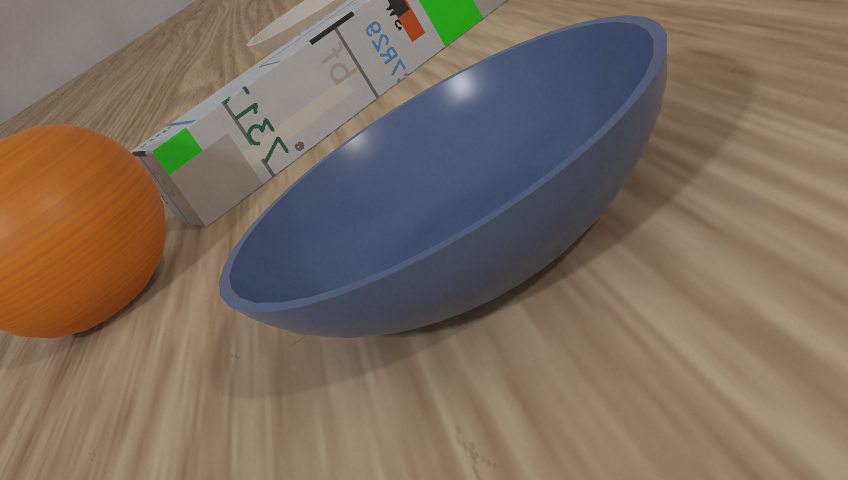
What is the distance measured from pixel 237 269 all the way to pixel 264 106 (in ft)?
0.652

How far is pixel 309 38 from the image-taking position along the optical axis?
435 mm

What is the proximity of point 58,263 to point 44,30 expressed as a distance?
11.403ft

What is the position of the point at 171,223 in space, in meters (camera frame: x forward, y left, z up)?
(0.459, 0.121, 0.008)

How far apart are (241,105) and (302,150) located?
0.112 feet

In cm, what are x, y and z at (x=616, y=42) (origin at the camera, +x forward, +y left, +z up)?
(23.6, -4.8, 4.9)

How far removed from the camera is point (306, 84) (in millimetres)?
428

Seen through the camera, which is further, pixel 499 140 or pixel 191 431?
pixel 499 140

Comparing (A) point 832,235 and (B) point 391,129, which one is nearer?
(A) point 832,235

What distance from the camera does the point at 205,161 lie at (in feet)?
1.341

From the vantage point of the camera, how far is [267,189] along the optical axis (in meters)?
0.412

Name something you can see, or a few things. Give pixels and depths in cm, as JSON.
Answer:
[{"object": "bowl", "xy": [456, 184], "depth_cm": 26.8}]

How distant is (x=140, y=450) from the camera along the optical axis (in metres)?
0.245

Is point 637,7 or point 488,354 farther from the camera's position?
point 637,7

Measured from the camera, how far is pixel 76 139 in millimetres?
347

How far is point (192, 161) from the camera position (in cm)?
40.6

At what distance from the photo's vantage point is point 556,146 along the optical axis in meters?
0.252
